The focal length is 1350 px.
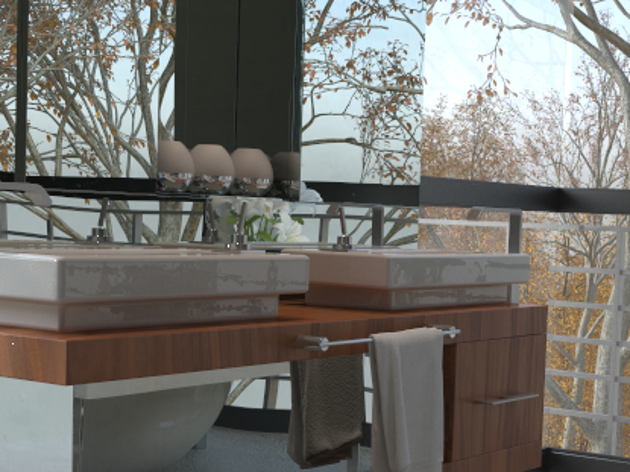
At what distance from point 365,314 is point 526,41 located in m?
4.16

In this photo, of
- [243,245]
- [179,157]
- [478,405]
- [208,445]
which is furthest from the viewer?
[478,405]

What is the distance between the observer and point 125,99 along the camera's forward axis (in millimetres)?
3174

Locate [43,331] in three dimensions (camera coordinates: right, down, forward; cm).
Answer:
(-52, 18, 262)

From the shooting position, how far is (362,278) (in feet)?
11.2

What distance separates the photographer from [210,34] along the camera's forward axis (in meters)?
3.74

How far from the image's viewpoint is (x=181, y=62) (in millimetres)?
3656

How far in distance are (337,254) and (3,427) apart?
1.09m

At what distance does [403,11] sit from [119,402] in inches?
73.9

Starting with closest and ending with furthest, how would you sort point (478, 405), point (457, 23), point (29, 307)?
point (29, 307) → point (478, 405) → point (457, 23)

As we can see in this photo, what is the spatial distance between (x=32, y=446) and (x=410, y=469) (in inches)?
38.9

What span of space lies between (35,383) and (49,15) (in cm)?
85

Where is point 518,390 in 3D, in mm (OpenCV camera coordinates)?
(581, 442, 3800)

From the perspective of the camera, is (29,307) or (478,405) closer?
(29,307)

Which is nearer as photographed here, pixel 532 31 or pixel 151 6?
pixel 151 6

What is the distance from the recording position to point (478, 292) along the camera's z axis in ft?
12.5

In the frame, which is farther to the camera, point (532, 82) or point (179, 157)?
point (532, 82)

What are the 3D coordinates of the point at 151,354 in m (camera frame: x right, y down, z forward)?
(-0.32, 0.23, 2.63)

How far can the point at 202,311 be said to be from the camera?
2902mm

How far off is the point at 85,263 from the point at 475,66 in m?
4.33

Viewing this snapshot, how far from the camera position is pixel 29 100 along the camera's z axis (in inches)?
116

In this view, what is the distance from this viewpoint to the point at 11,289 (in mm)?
2604

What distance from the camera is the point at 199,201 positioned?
11.2ft
